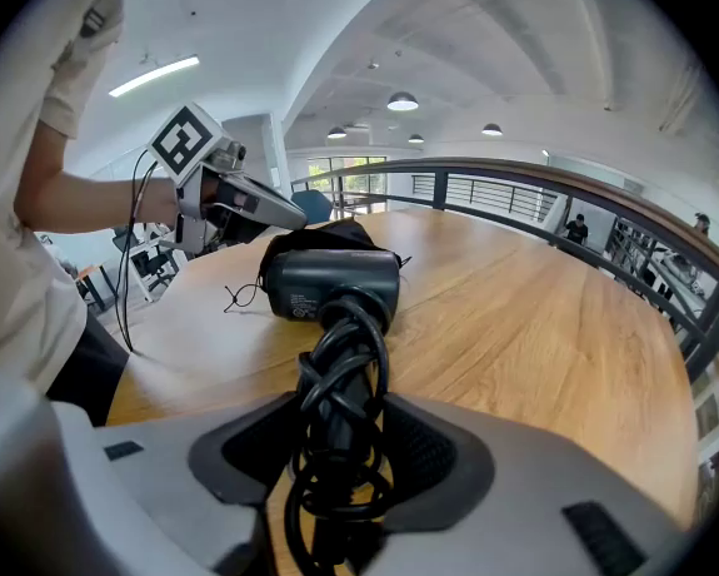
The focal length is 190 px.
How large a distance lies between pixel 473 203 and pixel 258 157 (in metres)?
6.366

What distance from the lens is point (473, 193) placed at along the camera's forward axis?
527.5cm

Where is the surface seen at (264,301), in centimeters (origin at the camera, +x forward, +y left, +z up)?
(25.3, 13.8, -1.8)

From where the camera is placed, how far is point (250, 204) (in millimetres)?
171

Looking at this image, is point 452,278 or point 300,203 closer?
point 452,278

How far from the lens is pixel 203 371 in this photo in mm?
148

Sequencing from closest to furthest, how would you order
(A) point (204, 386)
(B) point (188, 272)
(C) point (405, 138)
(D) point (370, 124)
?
(A) point (204, 386) < (B) point (188, 272) < (D) point (370, 124) < (C) point (405, 138)

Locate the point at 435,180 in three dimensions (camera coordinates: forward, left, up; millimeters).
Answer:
(871, -392, 544)

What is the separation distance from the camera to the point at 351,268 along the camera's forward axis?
5.72 inches

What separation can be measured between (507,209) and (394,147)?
13.107 ft

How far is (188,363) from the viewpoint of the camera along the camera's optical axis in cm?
15.4

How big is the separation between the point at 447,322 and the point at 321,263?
6.07 inches

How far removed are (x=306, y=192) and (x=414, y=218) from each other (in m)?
1.397

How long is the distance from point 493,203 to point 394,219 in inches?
246.88

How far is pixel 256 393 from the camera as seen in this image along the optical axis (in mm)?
135

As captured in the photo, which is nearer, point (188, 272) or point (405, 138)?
point (188, 272)

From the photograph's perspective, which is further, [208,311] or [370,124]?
[370,124]

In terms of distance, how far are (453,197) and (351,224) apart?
698.9cm

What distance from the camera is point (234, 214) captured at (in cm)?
19.8

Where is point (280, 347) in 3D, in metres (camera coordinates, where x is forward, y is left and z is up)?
(0.181, 0.082, -0.062)

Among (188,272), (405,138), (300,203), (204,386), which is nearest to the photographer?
(204,386)

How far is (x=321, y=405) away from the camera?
93 millimetres

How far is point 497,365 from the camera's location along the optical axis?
5.98 inches
